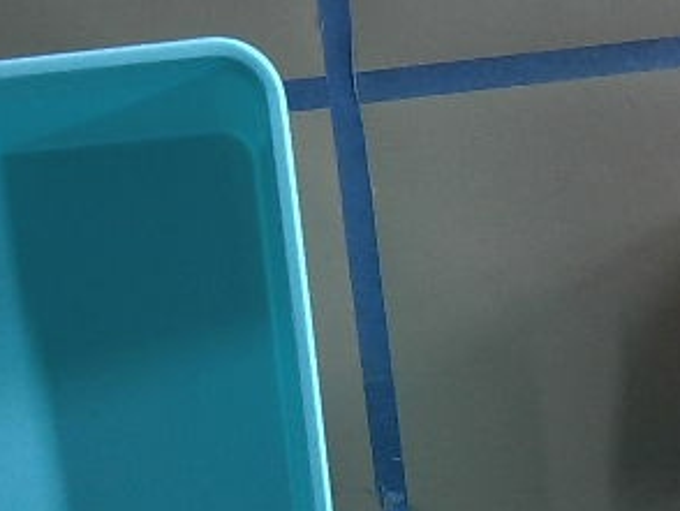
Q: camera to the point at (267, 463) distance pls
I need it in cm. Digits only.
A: 34.5
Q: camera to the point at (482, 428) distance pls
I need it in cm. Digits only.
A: 34.9
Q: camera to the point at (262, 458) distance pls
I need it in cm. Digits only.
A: 34.5
